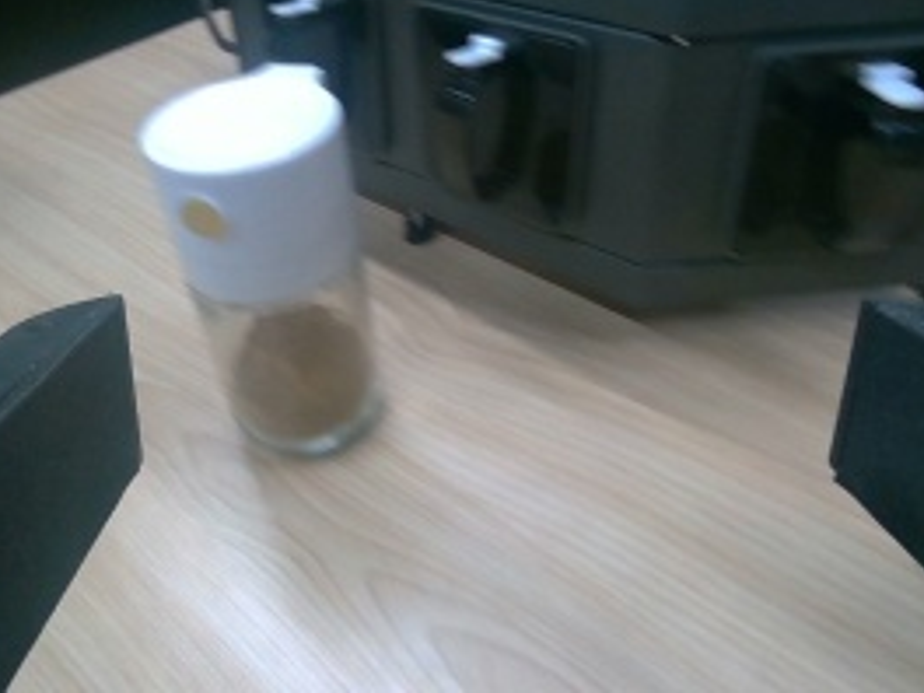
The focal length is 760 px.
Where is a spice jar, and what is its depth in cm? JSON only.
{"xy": [243, 141], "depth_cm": 23.0}
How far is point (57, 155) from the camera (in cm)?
51.1
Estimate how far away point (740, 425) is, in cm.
29.2
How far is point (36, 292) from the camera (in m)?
0.385
